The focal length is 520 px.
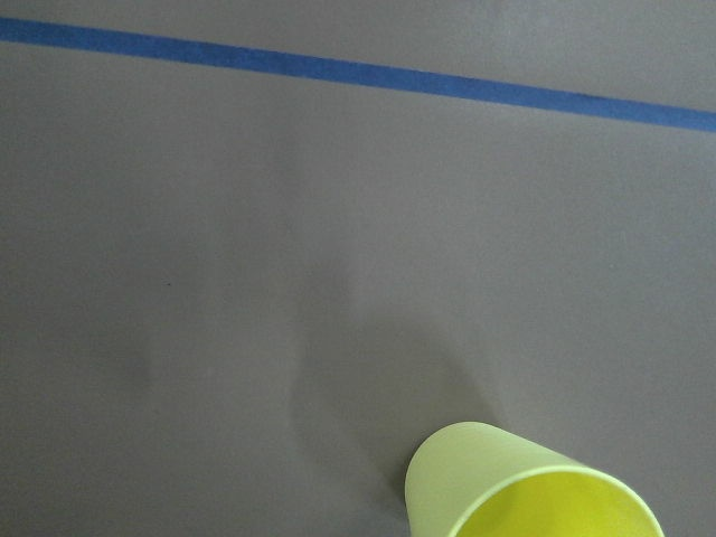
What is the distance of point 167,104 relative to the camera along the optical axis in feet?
0.713

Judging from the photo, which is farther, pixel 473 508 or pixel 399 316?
pixel 399 316

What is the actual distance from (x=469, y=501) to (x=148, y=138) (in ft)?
0.602

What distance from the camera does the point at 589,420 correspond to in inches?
9.53

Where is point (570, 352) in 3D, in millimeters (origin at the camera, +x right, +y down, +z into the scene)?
(98, 38, 241)

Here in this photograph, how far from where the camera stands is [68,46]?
0.213 metres

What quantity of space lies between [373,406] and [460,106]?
14.0cm

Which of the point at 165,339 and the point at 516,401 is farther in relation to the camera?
the point at 516,401

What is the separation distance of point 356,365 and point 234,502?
0.077 metres

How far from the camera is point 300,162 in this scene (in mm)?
225

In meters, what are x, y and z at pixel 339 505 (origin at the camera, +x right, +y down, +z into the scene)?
(-0.008, 0.102, 0.226)

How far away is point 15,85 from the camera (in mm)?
211

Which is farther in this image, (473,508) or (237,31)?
(237,31)

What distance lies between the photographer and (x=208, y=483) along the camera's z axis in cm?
21.9

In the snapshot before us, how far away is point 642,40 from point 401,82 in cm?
12.1

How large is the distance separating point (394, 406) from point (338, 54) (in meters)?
0.157

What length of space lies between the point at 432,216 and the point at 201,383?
4.83 inches

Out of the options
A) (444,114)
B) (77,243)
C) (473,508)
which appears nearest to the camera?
(473,508)

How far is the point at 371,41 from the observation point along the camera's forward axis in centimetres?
23.0

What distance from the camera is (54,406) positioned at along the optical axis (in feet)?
0.693

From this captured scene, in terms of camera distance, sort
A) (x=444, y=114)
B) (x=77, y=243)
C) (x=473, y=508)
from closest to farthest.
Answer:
(x=473, y=508) → (x=77, y=243) → (x=444, y=114)

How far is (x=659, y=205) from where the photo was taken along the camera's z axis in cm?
24.8

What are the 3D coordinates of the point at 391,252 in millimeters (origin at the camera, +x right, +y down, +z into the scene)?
(14, -9, 229)
